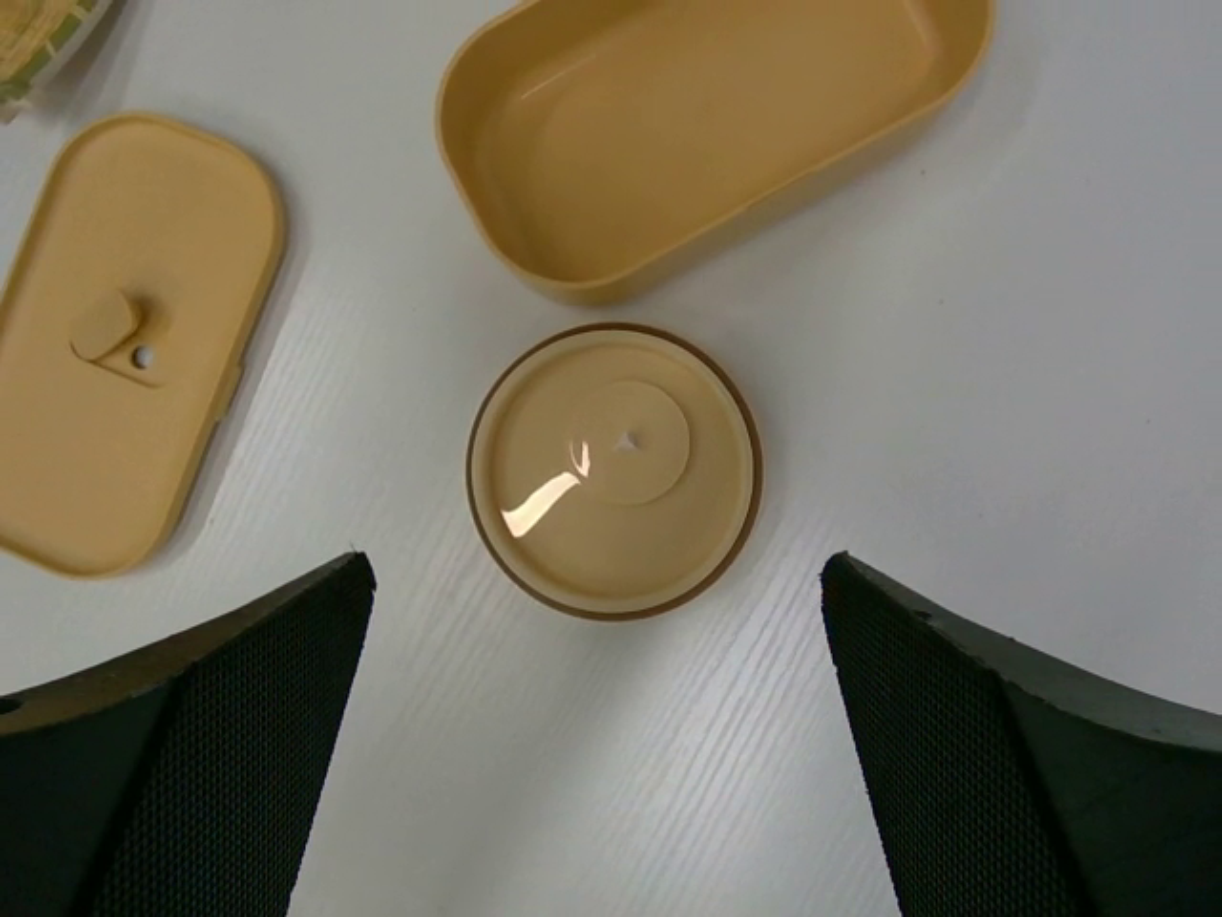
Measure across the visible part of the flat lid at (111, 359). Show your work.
Real size ≈ 18.8 cm
Opposite edges: (34, 561), (198, 132)
Size in the image = √((198 - 34)² + (561 - 132)²) = 459 px
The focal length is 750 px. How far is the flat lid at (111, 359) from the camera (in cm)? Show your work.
Depth = focal length × real size / size in the image = 750 × 18.8 / 459 = 30.7 cm
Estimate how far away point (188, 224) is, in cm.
30.1
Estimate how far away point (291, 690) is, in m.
0.111
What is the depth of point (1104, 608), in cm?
27.5
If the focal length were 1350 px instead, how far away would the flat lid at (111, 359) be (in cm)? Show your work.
Depth = focal length × real size / size in the image = 1350 × 18.8 / 459 = 55.3 cm
